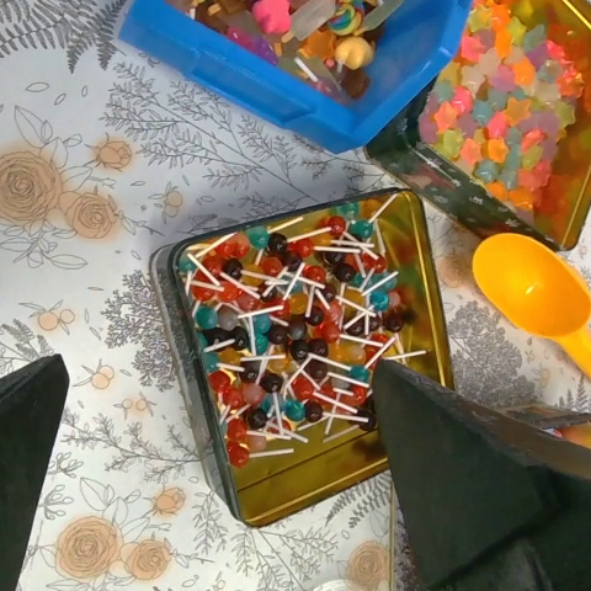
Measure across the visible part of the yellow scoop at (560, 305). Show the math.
Physical size ≈ 5.6 cm
Edges: (539, 335), (581, 277)
Apparent size = sqrt((581 - 539)^2 + (335 - 277)^2) = 72 px
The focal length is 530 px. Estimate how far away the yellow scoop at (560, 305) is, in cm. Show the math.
Depth = focal length * physical size / apparent size = 530 * 5.6 / 72 = 41.2 cm
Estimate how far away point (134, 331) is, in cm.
32.7
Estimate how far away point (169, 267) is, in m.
0.286
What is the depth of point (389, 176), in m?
0.390
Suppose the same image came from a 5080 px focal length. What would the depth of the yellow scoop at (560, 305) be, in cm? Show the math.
Depth = focal length * physical size / apparent size = 5080 * 5.6 / 72 = 395.1 cm
